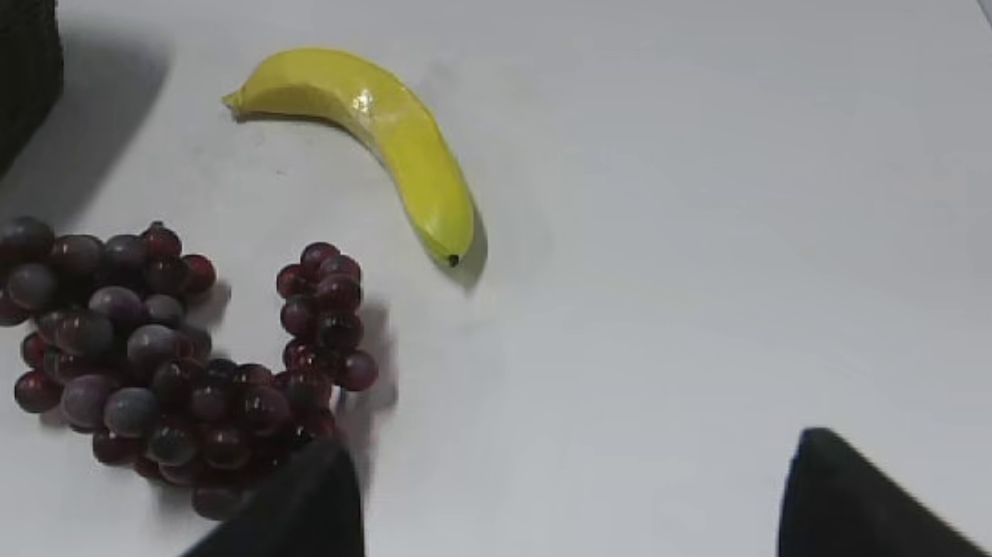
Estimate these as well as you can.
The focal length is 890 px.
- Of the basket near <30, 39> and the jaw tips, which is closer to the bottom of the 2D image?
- The jaw tips are closer to the bottom edge than the basket near <30, 39>.
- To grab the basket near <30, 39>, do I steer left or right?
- Left for the basket near <30, 39>.
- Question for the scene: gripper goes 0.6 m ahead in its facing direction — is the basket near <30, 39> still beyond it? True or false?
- false
